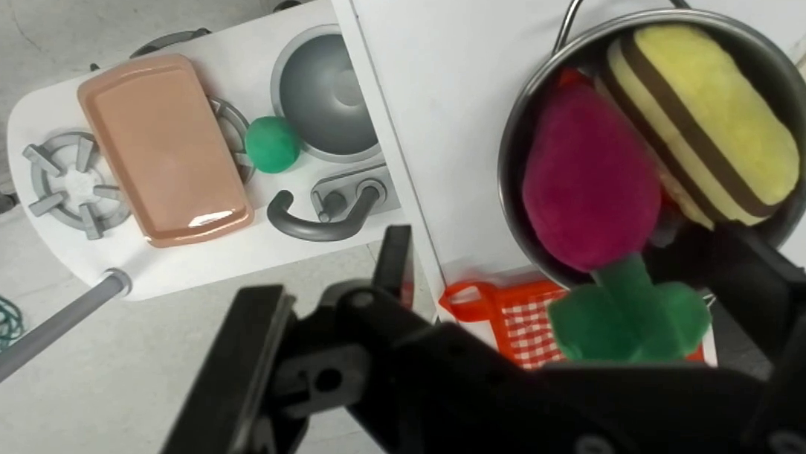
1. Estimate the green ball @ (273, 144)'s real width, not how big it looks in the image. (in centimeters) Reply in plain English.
The width of the green ball @ (273, 144) is 5.8 cm.
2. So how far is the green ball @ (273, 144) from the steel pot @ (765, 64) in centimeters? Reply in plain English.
Taking depth into account, the green ball @ (273, 144) and the steel pot @ (765, 64) are 53.9 cm apart.
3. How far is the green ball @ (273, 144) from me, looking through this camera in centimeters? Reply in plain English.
From the lens, the green ball @ (273, 144) is about 62.5 cm away.
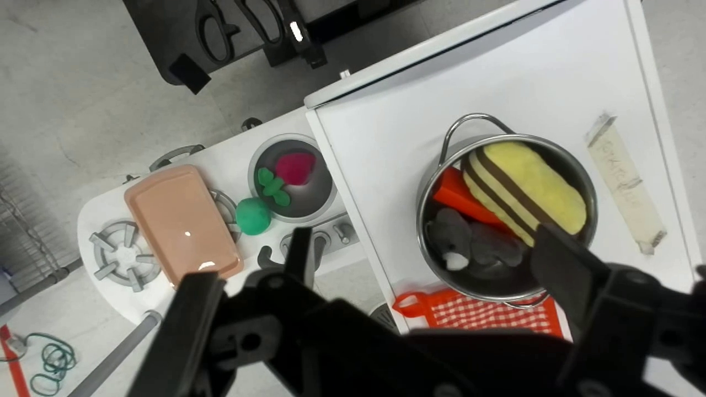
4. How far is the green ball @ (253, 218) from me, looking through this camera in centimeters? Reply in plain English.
From the lens, the green ball @ (253, 218) is about 70.2 cm away.
